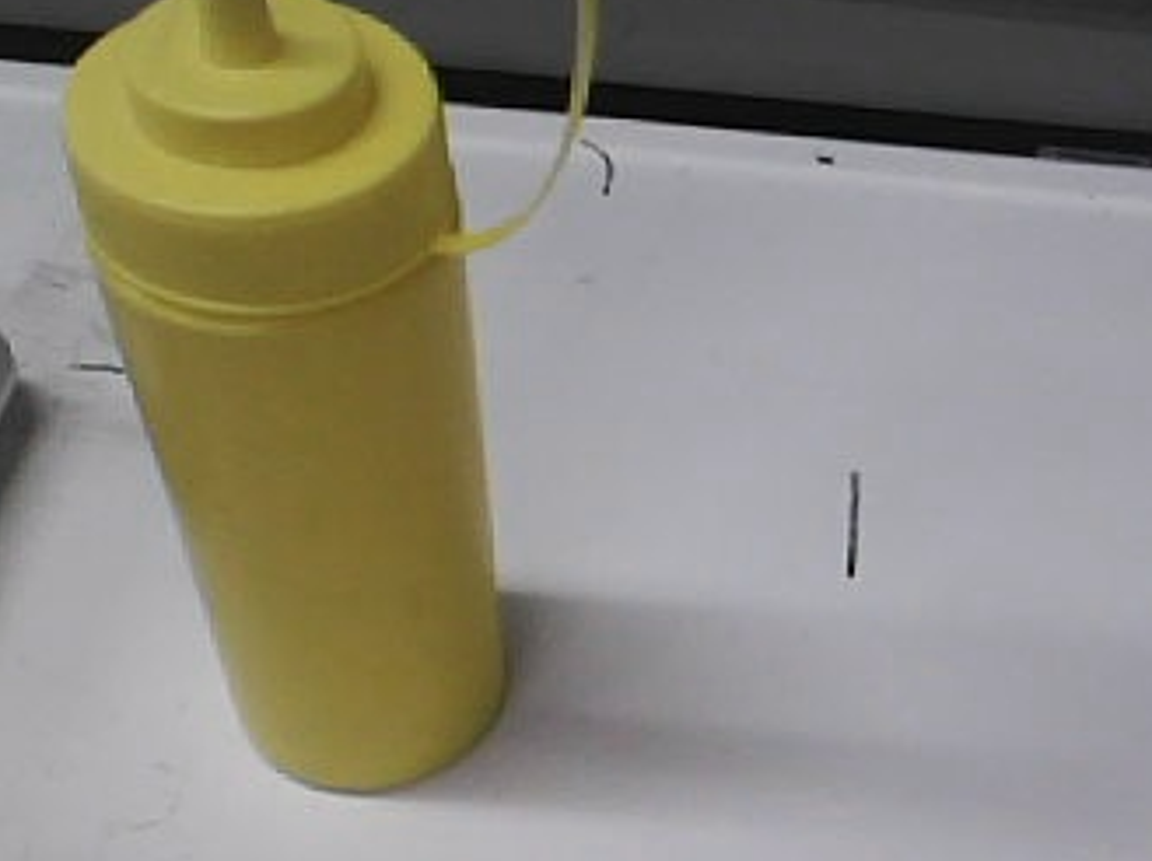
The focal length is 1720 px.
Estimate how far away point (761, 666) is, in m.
0.432
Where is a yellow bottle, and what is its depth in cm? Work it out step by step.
Position in the image: (260, 155)
Edge pixels: (130, 371), (467, 304)
Apparent size = sqrt((467 - 130)^2 + (371 - 304)^2) = 344 px
Actual size ≈ 5.9 cm
Depth = focal length * actual size / apparent size = 1720 * 5.9 / 344 = 29.5 cm
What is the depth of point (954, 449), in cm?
48.4
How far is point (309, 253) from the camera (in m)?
0.277
